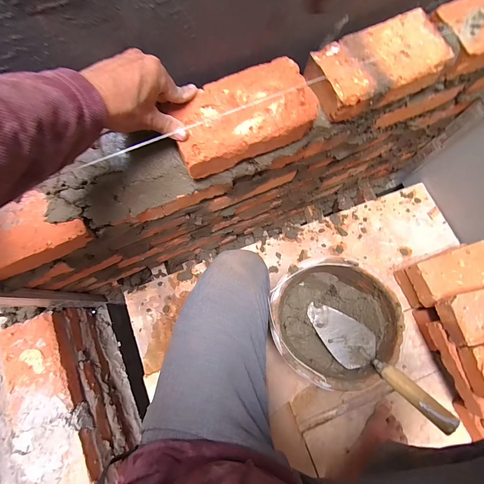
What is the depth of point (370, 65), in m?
0.385
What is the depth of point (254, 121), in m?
0.360
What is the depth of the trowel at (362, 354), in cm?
53.4
